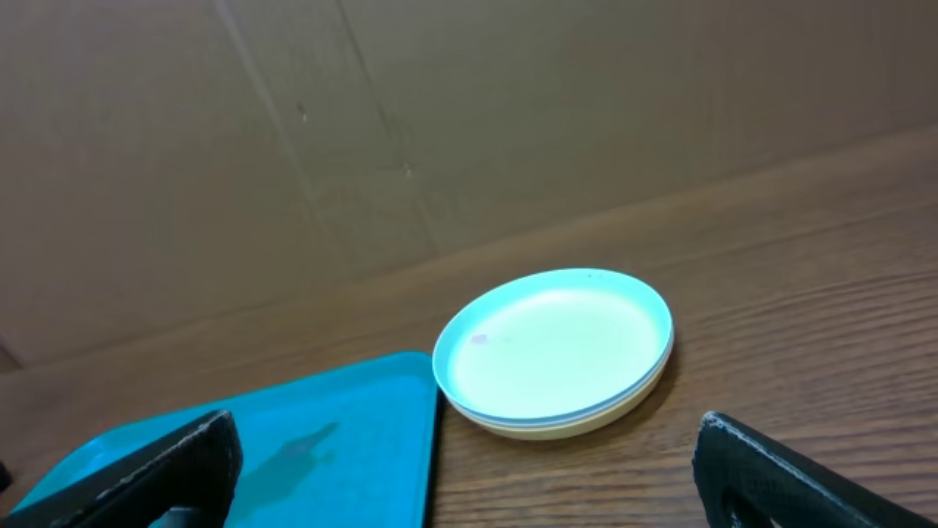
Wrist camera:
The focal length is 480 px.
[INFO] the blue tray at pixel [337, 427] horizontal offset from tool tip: left by 4.3 in
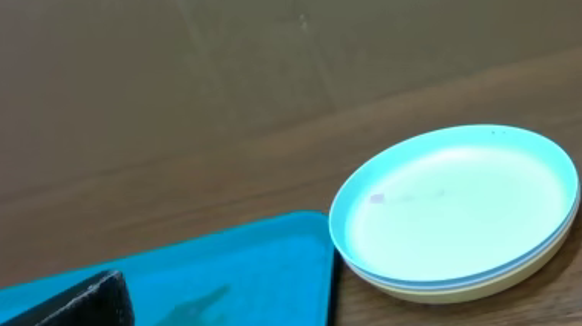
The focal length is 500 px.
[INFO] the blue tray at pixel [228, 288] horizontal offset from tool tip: left by 4.4 in
